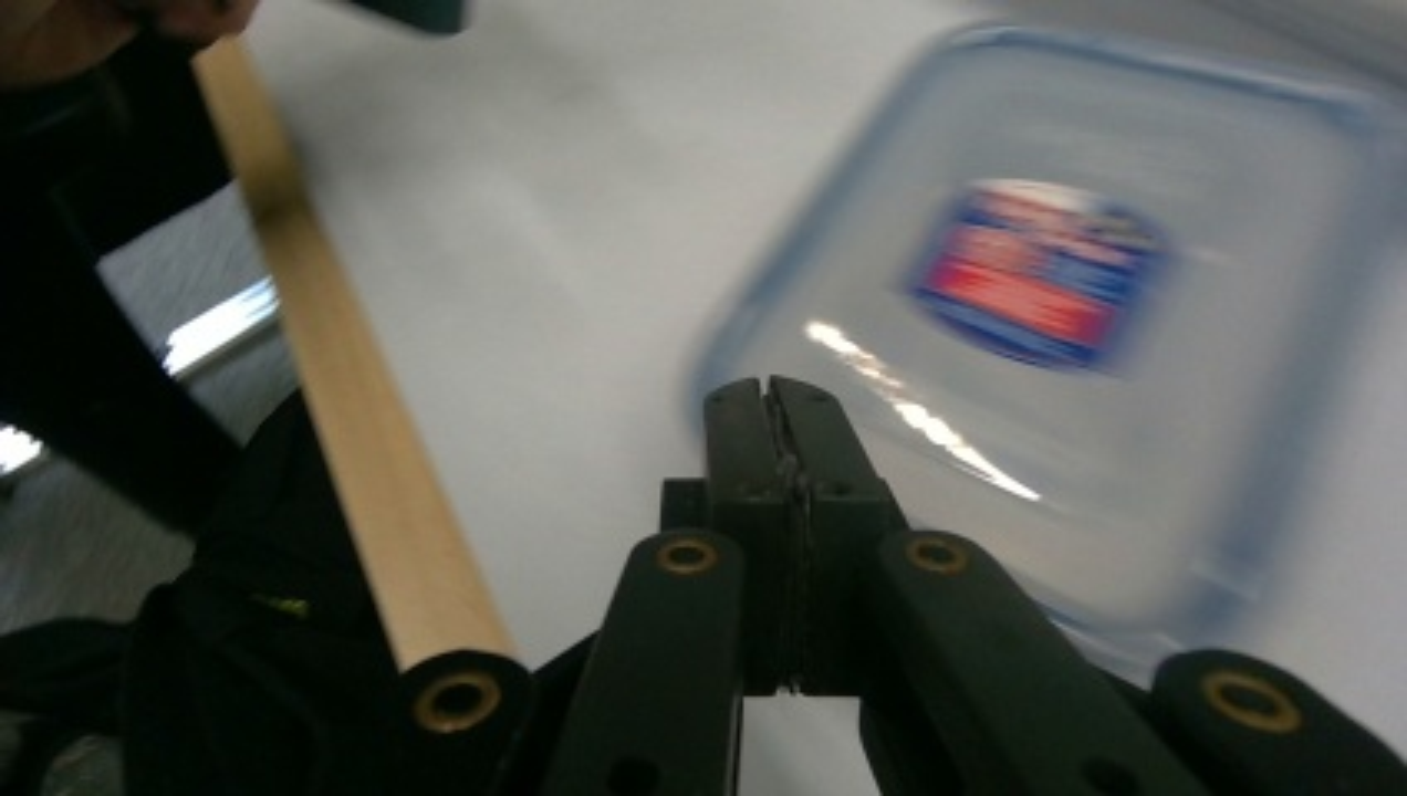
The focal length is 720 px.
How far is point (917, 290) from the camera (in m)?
0.194
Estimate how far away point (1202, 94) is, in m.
0.207
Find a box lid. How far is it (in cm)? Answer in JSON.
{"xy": [1063, 316], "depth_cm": 18.2}
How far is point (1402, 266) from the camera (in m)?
0.170
